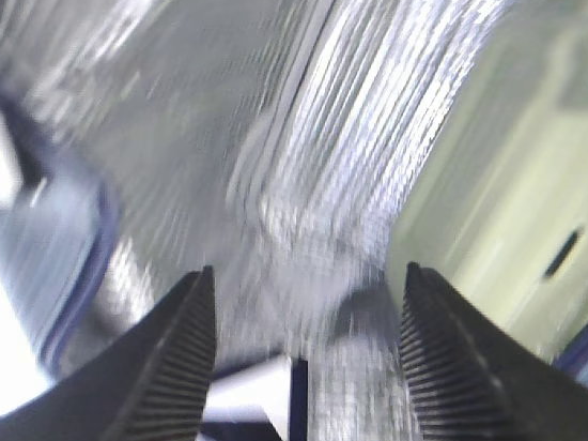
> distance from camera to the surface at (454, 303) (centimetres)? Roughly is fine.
10 centimetres.
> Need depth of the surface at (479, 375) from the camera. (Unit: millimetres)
76 millimetres.
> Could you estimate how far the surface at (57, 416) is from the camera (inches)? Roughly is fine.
3 inches.
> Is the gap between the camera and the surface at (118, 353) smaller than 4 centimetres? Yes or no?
No.
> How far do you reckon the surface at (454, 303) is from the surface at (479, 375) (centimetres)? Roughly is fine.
2 centimetres.
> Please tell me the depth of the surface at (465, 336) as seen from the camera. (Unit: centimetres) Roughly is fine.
9 centimetres.
